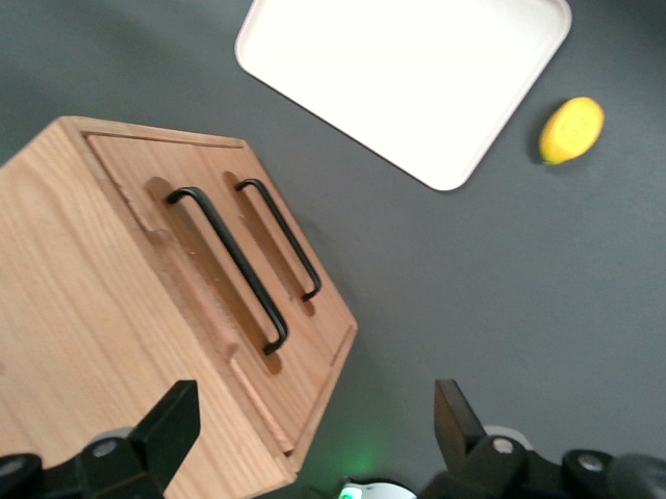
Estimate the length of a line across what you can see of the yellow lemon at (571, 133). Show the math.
Actual size ≈ 5.8 cm
Edges: (553, 114), (587, 149)
Apparent size = √((587 − 553)² + (149 − 114)²) = 49 px
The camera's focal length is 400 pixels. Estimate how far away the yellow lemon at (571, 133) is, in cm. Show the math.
Depth = focal length × actual size / apparent size = 400 × 5.8 / 49 = 47.3 cm
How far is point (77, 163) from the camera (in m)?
0.292
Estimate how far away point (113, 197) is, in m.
0.300
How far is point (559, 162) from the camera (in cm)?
49.3
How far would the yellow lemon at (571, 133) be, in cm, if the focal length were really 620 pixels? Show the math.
Depth = focal length × actual size / apparent size = 620 × 5.8 / 49 = 73.4 cm
